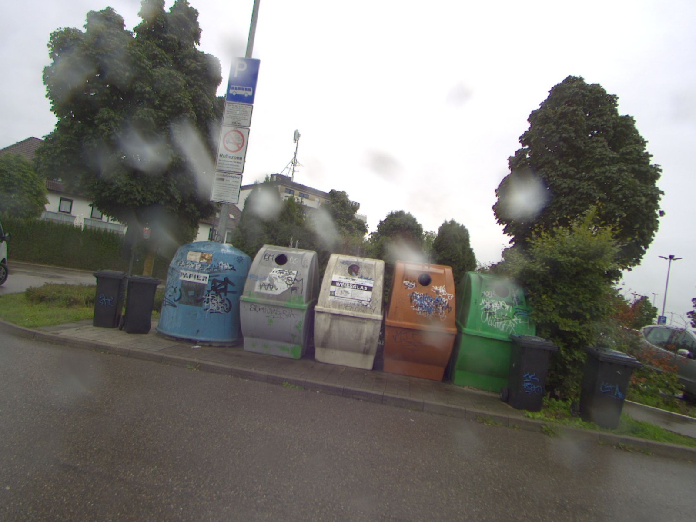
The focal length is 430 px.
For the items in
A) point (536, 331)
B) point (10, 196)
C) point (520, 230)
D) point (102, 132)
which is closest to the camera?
point (536, 331)

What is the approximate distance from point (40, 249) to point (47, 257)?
0.63 m

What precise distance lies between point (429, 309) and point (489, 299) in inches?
34.2

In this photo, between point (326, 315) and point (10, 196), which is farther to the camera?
point (10, 196)

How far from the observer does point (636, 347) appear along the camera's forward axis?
982 centimetres

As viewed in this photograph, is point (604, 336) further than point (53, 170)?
No

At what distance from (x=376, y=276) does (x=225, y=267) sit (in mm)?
2433

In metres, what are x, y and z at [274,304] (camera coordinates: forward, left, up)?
(6.31, 1.09, -0.62)

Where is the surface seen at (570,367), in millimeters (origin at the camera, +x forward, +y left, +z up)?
(6016, -3094, -1427)

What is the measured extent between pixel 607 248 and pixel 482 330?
196 cm

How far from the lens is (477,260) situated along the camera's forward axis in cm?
843

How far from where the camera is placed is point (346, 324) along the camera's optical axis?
20.8 ft

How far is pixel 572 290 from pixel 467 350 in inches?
65.4

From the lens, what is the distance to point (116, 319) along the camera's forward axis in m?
7.06

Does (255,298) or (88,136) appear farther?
(88,136)

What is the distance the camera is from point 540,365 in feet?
18.2

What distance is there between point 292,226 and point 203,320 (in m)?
2.77

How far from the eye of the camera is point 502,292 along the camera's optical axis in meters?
7.40

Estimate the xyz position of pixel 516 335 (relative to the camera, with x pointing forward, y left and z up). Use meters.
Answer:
(6.04, -2.35, -1.01)

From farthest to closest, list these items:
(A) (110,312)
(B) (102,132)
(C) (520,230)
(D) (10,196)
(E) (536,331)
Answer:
(D) (10,196) → (C) (520,230) → (B) (102,132) → (A) (110,312) → (E) (536,331)

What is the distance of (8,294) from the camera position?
1033 cm

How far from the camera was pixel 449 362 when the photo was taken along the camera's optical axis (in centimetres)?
628

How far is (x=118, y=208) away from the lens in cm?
998
